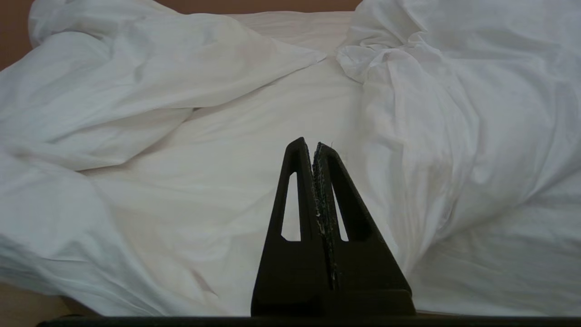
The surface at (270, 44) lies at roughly 611 mm from the camera.
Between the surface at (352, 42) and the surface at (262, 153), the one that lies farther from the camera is the surface at (352, 42).
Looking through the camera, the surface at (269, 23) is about 1334 mm away.
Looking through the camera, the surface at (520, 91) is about 355 mm away.
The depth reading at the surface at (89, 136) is 392 mm.
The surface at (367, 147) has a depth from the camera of 312 mm.
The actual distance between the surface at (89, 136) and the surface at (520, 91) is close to 555 mm.
